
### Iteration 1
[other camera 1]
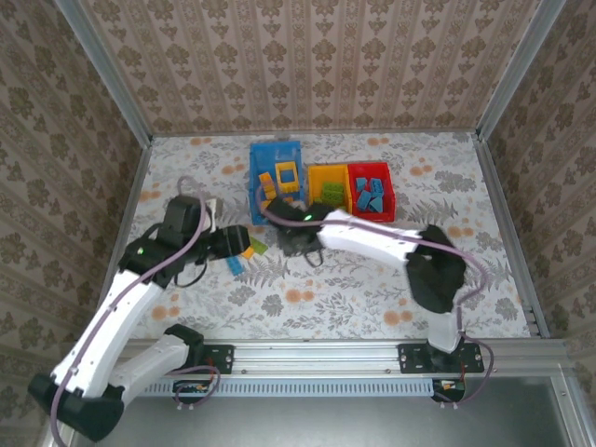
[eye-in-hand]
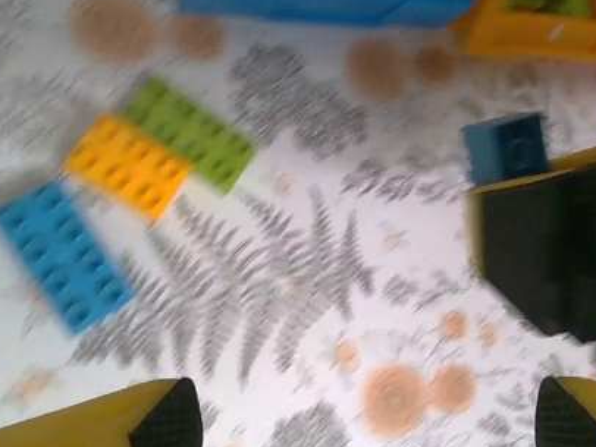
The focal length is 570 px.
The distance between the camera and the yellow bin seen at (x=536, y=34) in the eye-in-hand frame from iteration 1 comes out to 33.6 cm.

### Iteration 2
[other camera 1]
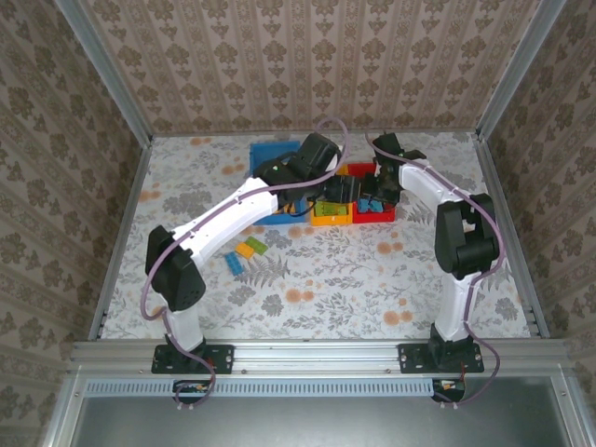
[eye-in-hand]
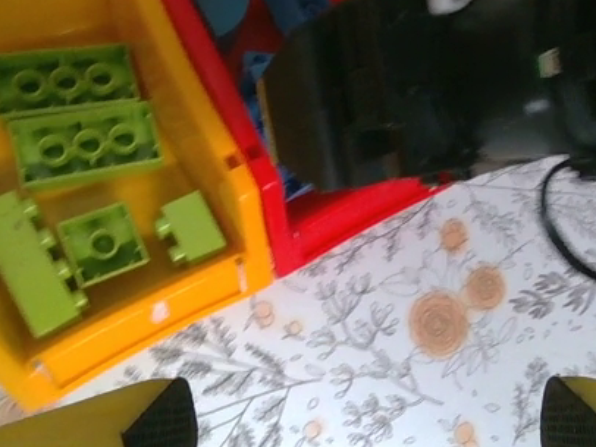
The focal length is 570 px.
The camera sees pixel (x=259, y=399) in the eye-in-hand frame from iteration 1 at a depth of 30.3 cm.

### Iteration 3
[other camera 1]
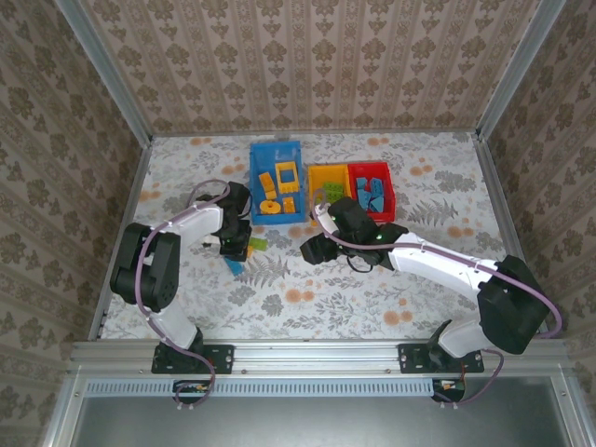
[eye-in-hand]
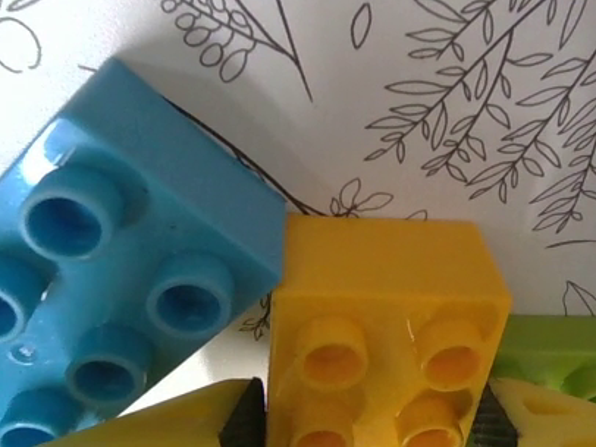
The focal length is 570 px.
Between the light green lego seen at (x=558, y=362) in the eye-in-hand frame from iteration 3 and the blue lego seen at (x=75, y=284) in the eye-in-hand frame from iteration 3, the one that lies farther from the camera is the light green lego.
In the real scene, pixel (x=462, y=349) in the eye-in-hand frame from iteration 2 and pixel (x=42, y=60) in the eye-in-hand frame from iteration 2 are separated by 27.9 cm, point to point.
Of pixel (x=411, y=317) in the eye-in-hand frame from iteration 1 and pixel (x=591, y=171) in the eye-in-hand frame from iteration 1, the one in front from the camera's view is pixel (x=591, y=171) in the eye-in-hand frame from iteration 1.
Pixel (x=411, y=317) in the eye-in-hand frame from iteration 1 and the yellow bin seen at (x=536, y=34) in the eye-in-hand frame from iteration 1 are 19.1 cm apart.
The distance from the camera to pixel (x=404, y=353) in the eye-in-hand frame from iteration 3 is 8.0 cm.
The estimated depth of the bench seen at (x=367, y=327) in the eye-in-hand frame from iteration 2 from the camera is 33.1 cm.
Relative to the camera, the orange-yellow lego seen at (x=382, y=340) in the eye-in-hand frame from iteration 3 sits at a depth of 7.9 cm.
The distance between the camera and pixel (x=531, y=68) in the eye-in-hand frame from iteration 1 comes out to 38.2 cm.
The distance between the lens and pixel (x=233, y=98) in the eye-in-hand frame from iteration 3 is 7.9 cm.
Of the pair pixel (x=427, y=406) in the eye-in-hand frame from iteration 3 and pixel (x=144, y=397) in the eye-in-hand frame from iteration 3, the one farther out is pixel (x=144, y=397) in the eye-in-hand frame from iteration 3.
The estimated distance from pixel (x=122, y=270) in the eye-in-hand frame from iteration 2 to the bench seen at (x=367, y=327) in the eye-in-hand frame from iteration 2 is 13.8 cm.
